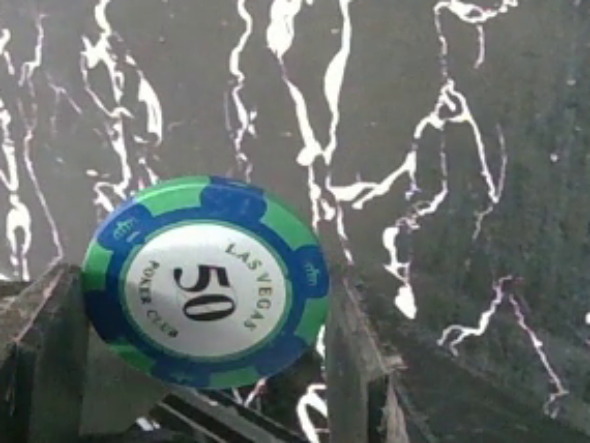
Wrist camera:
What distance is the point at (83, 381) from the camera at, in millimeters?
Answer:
The camera is 161 mm from the point at (83, 381).
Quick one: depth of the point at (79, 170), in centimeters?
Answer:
About 43.9 cm.
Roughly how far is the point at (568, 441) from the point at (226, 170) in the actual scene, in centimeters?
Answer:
About 29.8 cm.
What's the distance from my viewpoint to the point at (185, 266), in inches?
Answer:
Roughly 5.7 in from the viewpoint.
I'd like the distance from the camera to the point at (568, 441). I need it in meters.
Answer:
Close to 0.078 m.
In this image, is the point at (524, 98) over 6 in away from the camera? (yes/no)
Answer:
yes
